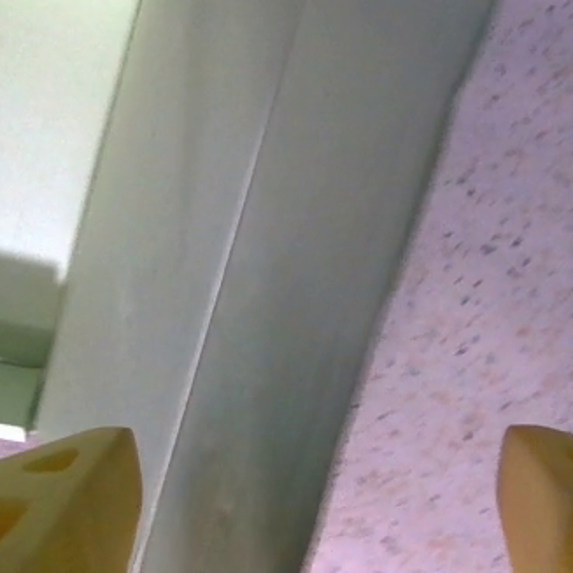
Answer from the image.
required lateral move for the box at <72, 186>:
Left.
the box at <72, 186> forward distance from tips along the tool axis:
141 millimetres.
